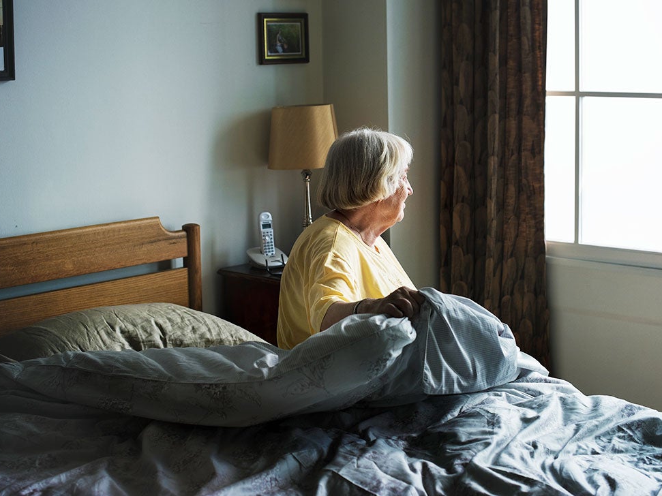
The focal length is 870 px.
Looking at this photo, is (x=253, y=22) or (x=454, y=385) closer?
(x=454, y=385)

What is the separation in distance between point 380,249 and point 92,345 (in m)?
0.90

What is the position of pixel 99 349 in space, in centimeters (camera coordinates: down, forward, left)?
(30, 258, 68)

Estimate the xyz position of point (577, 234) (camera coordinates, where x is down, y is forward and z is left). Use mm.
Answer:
(-53, 3509, -990)

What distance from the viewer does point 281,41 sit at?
3618 millimetres

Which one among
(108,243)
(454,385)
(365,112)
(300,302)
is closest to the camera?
(454,385)

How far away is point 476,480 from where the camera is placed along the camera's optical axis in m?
1.60

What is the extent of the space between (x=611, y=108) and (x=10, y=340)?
91.8 inches

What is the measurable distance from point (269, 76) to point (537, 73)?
1.08 m

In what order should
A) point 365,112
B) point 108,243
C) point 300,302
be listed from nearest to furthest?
point 300,302
point 108,243
point 365,112

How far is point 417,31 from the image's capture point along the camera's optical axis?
11.9 ft

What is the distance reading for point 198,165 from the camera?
11.1ft

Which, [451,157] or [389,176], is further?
[451,157]

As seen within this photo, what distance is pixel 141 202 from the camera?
126 inches

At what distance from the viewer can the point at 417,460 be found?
1683 mm

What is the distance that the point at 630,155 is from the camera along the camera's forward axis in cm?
335

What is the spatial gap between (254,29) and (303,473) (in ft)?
7.62

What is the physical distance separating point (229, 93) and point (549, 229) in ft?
4.66

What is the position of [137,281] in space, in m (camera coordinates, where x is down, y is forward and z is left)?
(0.12, 3.11, 0.69)

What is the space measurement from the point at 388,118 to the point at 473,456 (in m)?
2.11

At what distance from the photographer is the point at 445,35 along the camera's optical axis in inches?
144

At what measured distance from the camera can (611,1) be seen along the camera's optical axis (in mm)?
3325

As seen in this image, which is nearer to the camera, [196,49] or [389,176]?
[389,176]
